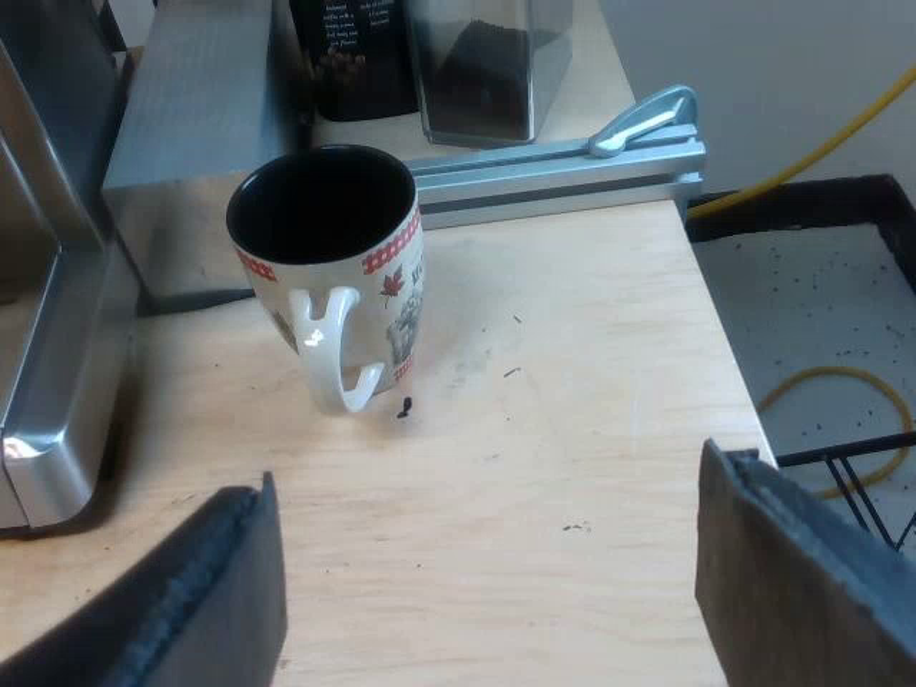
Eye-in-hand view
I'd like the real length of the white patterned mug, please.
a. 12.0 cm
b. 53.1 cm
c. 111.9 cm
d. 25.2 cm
a.

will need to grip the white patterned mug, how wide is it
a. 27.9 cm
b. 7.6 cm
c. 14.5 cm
b.

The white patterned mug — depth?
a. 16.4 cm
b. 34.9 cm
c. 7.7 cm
b.

